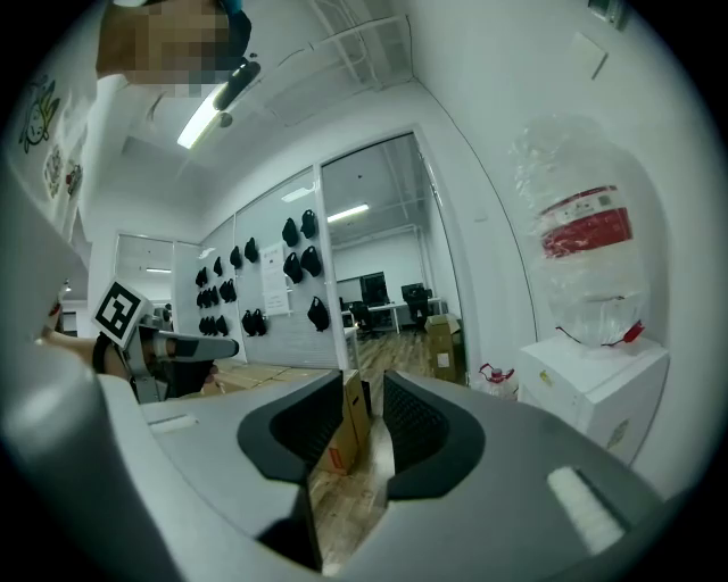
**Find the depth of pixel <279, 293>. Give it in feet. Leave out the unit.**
4.8

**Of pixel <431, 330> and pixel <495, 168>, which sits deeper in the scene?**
pixel <431, 330>

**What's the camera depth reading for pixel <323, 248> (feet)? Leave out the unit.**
4.3

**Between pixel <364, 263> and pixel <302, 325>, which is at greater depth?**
pixel <364, 263>

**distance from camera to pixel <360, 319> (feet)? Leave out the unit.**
14.4

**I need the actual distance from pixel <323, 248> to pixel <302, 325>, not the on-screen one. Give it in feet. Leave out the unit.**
2.2

